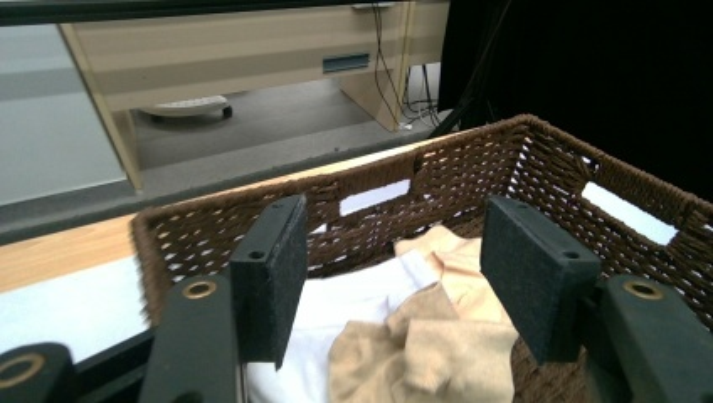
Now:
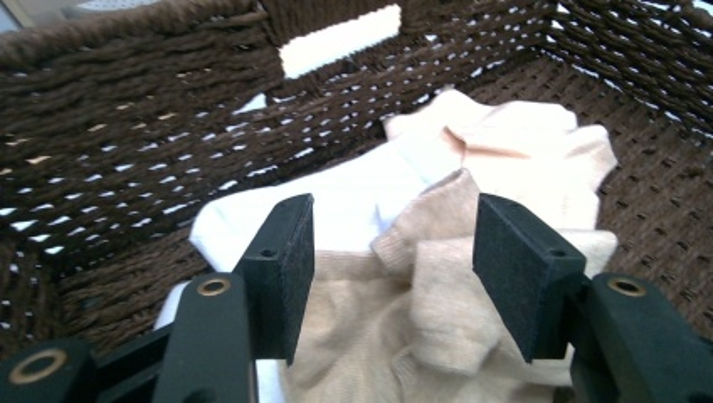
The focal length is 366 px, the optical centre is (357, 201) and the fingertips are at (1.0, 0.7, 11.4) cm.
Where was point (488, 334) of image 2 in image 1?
[444, 372]
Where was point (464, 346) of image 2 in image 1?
[431, 377]
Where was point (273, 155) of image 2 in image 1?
[322, 258]
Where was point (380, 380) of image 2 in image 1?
[383, 399]
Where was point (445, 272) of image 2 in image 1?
[423, 337]
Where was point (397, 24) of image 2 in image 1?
[407, 189]
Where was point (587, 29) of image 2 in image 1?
[529, 195]
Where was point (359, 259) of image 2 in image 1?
[377, 327]
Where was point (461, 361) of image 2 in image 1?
[430, 385]
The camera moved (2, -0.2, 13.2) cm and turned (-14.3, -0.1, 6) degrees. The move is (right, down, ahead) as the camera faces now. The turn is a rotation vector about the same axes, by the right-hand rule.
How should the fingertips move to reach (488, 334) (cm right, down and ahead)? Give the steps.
Match in image 1: (444, 372)
Lens distortion: small
Without the rotation = (444, 372) rotated by (14.3, 0.1, -6) degrees = (450, 262)
Parallax in y = 262 - 334 = -72 px
Pixels from centre = 262 - 201 = 61 px
Depth = (focal length * move down - pixels from centre * move ahead) / parallax = (366 * (-0.2) - 61 * 13.2) / (-72) = (-73.2 - 805.2) / (-72) = -878.4 / (-72) = 12.2 cm
Right of the camera = (x - centre x) * depth / focal length = (488 - 357) * 12.2 / 366 = 4.4 cm
Down from the camera = (y - centre y) * depth / focal length = (334 - 201) * 12.2 / 366 = 4.4 cm
Offset = (right, down, depth) - fingertips = (4.4, 4.4, 12.2) - (1.0, 0.7, 11.4) = (3.4, 3.7, 0.8) cm
Between the fingers? no
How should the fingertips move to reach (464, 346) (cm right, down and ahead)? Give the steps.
Match in image 1: (431, 377)
Lens distortion: small
Without the rotation = (431, 377) rotated by (14.3, 0.1, -6) degrees = (438, 267)
Parallax in y = 267 - 346 = -79 px
Pixels from centre = 267 - 201 = 66 px
Depth = (focal length * move down - pixels from centre * move ahead) / parallax = (366 * (-0.2) - 66 * 13.2) / (-79) = (-73.2 - 871.2) / (-79) = -944.4 / (-79) = 12.0 cm
Right of the camera = (x - centre x) * depth / focal length = (464 - 357) * 12.0 / 366 = 3.5 cm
Down from the camera = (y - centre y) * depth / focal length = (346 - 201) * 12.0 / 366 = 4.8 cm
Offset = (right, down, depth) - fingertips = (3.5, 4.8, 12.0) - (1.0, 0.7, 11.4) = (2.5, 4.1, 0.6) cm
Between the fingers? no
